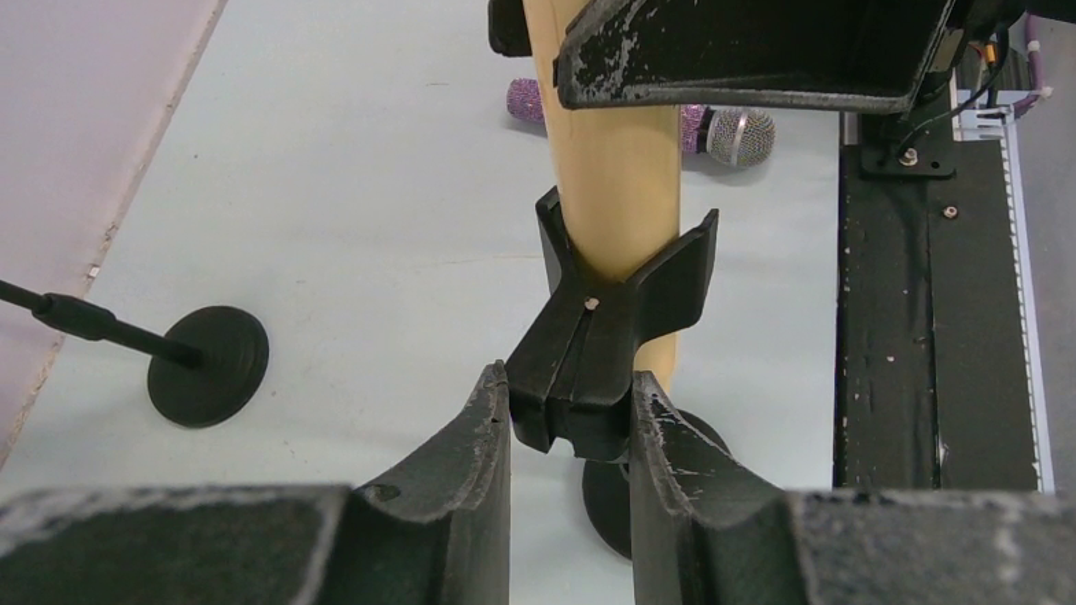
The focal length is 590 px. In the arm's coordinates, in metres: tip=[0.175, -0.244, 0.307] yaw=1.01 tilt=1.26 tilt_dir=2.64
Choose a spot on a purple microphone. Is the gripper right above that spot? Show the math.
Purple microphone: at (729, 135)
Where the gripper would land: (580, 383)
Error right in the picture ≈ 0.069 m
Error up in the picture ≈ 0.266 m
Picture right, in the arm's axes = (cos(yaw), sin(yaw)) = (cos(1.01), sin(1.01)) = (0.532, 0.847)
Picture up, in the arm's axes = (-sin(yaw), cos(yaw)) = (-0.847, 0.532)
Move = error right × picture right + error up × picture up = 0.069 × (0.532, 0.847) + 0.266 × (-0.847, 0.532) = (-0.189, 0.200) m
Goal = tip + move = (0.175, -0.244) + (-0.189, 0.200) = (-0.014, -0.044) m
Distance to move = √((-0.189)² + 0.200²) = 0.275 m
Lined up (within 0.02 m)? 0.275 ≥ 0.02, so no
